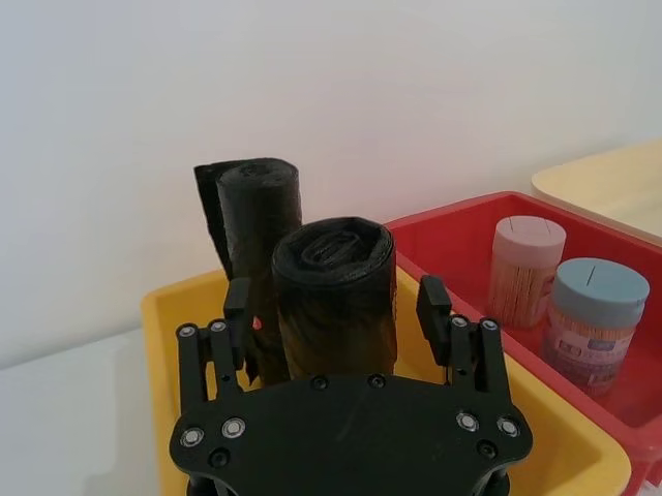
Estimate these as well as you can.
Please tell me whether pixel (533,225) or pixel (383,91) is farther from the camera. Answer: pixel (383,91)
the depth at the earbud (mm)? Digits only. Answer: not in this picture
What is the depth value of pixel (249,407) (mm)? Digits only. Answer: 105
